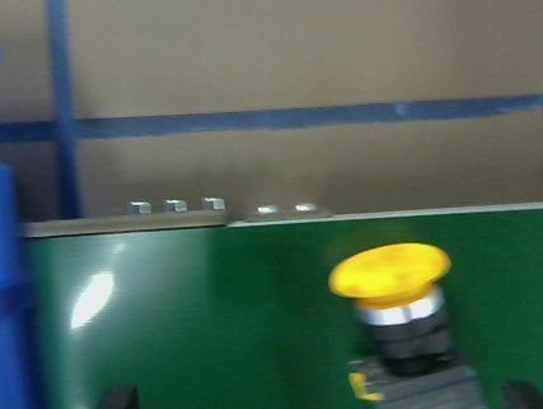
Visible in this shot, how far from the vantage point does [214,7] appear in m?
0.293

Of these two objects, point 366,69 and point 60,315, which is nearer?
point 60,315

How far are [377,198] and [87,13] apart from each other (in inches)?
6.79

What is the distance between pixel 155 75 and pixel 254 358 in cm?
14.9

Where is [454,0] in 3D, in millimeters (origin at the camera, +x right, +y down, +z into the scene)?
(92, -103, 295)

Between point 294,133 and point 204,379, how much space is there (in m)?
0.128

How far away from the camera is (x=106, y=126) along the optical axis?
293 millimetres

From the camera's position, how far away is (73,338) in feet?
0.740

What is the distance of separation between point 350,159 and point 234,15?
9.3cm

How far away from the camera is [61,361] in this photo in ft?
0.740

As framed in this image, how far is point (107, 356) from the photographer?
8.90 inches

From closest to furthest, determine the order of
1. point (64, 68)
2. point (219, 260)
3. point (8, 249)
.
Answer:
point (219, 260), point (8, 249), point (64, 68)

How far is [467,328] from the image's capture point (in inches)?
8.91

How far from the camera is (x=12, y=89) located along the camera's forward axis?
11.52 inches

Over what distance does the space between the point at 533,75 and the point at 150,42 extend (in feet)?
0.634

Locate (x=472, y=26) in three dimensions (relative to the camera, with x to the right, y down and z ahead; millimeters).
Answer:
(101, -90, 295)

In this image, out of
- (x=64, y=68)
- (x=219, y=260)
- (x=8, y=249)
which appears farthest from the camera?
(x=64, y=68)

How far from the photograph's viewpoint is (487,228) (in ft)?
0.735

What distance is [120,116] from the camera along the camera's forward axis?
293 millimetres

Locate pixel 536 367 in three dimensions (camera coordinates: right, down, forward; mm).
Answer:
(101, 62, 227)

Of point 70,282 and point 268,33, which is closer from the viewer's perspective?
point 70,282

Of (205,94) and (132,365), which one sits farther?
(205,94)

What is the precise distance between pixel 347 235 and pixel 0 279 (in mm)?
146
